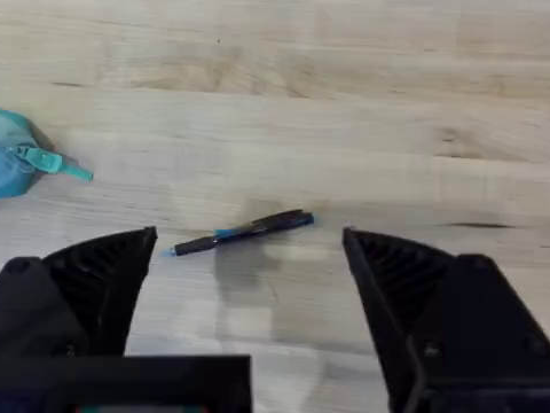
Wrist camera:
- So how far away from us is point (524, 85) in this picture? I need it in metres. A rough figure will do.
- 0.39m from the camera.
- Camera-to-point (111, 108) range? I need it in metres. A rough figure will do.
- Maybe 0.39m.
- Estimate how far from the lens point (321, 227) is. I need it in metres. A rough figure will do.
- Roughly 0.38m.
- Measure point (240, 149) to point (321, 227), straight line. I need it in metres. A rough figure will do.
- My estimate is 0.10m.
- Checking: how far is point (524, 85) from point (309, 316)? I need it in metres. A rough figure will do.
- Around 0.28m.
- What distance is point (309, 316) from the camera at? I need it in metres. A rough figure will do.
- Looks like 0.38m.
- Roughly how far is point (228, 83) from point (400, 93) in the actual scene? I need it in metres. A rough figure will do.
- Estimated: 0.16m.
